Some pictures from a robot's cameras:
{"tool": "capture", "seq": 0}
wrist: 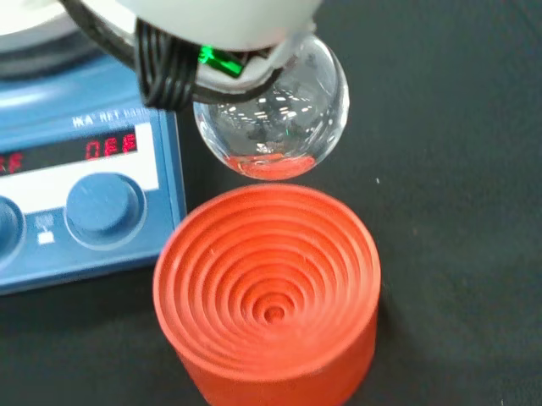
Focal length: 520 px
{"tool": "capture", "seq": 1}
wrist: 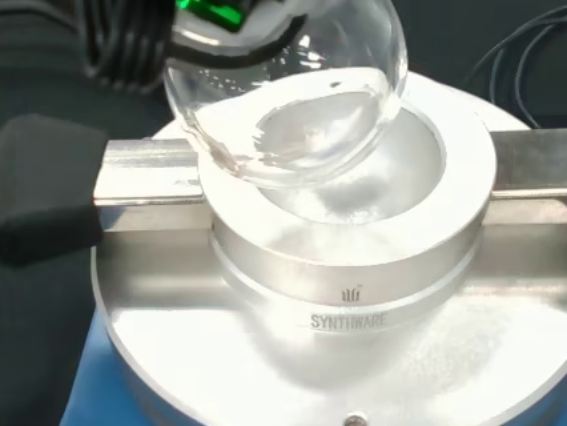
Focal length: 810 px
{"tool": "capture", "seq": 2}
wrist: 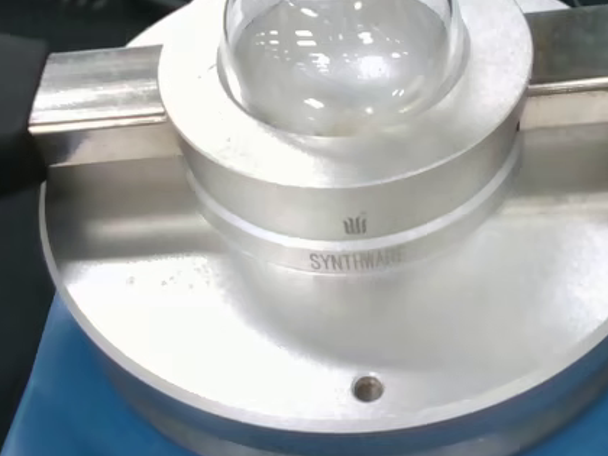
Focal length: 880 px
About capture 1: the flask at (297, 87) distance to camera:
16.4 centimeters
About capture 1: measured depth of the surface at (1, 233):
20.4 centimeters
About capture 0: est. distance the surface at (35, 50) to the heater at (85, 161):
7.9 centimeters
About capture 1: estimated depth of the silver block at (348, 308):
20.0 centimeters
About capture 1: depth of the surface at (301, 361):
20.2 centimeters
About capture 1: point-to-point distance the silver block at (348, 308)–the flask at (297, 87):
6.2 centimeters
